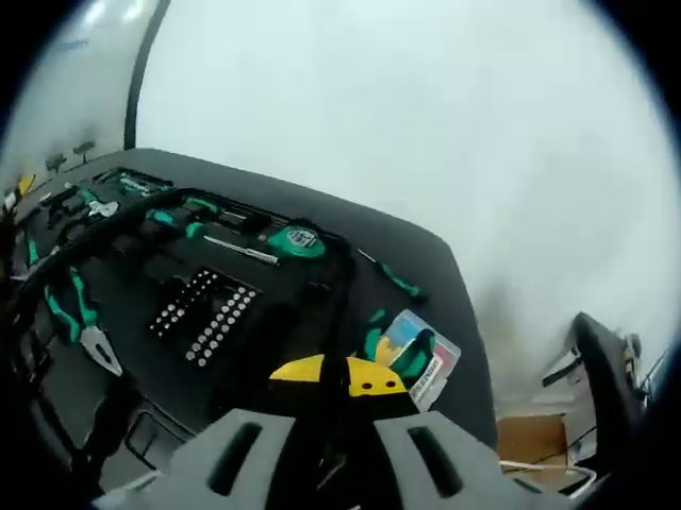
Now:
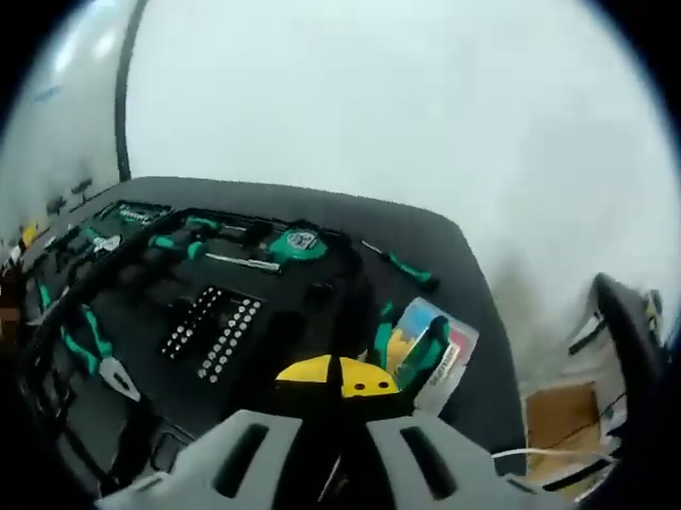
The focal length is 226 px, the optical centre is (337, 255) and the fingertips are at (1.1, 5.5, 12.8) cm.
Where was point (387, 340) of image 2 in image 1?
[376, 346]
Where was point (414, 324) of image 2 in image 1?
[401, 334]
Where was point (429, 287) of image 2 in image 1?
[417, 301]
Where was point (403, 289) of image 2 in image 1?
[393, 299]
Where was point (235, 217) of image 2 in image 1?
[236, 204]
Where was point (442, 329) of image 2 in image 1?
[428, 342]
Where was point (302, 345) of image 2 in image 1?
[294, 341]
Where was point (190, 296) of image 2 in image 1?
[185, 276]
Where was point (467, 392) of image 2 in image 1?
[446, 405]
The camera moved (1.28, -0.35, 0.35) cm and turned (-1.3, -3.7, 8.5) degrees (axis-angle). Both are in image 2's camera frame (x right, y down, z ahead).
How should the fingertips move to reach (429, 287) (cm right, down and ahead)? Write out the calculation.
Same point in image 1: (417, 301)
Lens distortion: small
Without the rotation = (417, 301) rotated by (1.3, 3.7, -8.5) degrees = (439, 283)
Parallax in x = 439 − 429 = 10 px
Pixels from centre = 439 − 337 = 102 px
Depth = (focal length × move right − pixels from centre × move ahead) / parallax = (226 × 1.28 − 102 × 0.35) / 10 = (289.28 − 35.7) / 10 = 253.58 / 10 = 25.4 cm
Right of the camera ≈ 10.9 cm
Down from the camera ≈ 3.8 cm
From the fingertips = (right, down, depth) − fingertips = (10.9, 3.8, 25.4) − (1.1, 5.5, 12.8) = (9.8, -1.7, 12.6) cm
Between the fingers? no
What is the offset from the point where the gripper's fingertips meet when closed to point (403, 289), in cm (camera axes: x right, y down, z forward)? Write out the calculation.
Same point in image 1: (393, 299)
Lens distortion: small
Without the rotation = (393, 299) rotated by (1.3, 3.7, -8.5) degrees = (414, 285)
Parallax in x = 414 − 403 = 11 px
Pixels from centre = 414 − 337 = 77 px
Depth = (focal length × move right − pixels from centre × move ahead) / parallax = (226 × 1.28 − 77 × 0.35) / 11 = (289.28 − 26.95) / 11 = 262.33 / 11 = 23.8 cm
Right of the camera ≈ 7.2 cm
Down from the camera ≈ 3.7 cm
From the fingertips = (right, down, depth) − fingertips = (7.2, 3.7, 23.8) − (1.1, 5.5, 12.8) = (6.1, -1.8, 11.0) cm
Between the fingers? no
